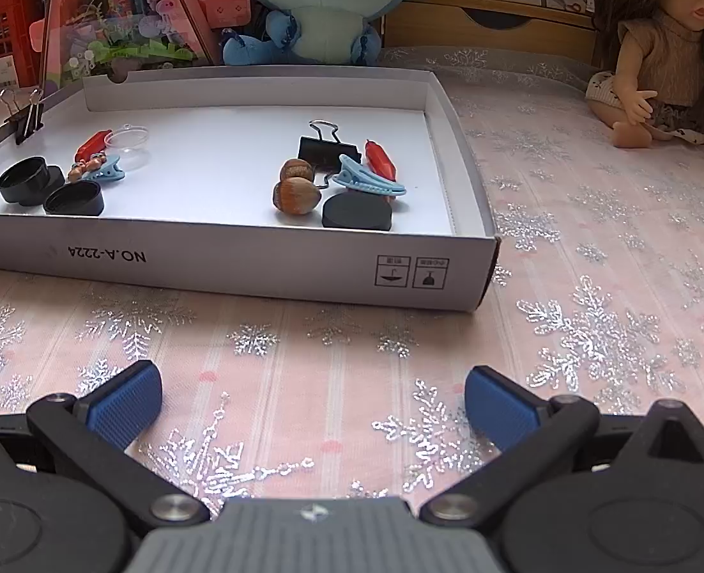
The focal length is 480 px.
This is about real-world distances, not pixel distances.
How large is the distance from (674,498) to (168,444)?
0.134 m

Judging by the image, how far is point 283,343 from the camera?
0.560 ft

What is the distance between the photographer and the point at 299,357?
16.7 centimetres

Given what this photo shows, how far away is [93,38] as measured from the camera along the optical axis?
33.6 cm

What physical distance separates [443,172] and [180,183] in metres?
0.152

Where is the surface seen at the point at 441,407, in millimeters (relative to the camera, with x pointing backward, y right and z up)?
(-154, 30, -41)

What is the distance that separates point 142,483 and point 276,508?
21 millimetres

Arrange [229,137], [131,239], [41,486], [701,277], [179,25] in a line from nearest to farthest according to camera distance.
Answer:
[41,486]
[131,239]
[701,277]
[229,137]
[179,25]

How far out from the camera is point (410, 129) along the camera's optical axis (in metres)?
0.319

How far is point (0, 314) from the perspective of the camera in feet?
0.548

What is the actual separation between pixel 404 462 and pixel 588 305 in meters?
0.114

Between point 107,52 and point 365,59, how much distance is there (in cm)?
22.8

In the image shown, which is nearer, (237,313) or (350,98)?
(237,313)

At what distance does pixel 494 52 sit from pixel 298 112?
9.17 inches

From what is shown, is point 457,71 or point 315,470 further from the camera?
point 457,71

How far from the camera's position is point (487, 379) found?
0.127 meters

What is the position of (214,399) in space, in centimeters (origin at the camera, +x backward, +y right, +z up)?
(-15.1, -4.5, -3.8)

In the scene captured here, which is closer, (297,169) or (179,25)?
(297,169)

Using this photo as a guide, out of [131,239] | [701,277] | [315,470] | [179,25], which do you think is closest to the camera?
[315,470]

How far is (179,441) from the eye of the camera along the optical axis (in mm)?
137

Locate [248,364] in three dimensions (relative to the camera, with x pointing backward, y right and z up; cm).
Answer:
(-16.2, -3.6, -2.7)

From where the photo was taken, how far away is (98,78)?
0.339 m

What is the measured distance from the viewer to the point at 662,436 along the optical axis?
0.076 meters
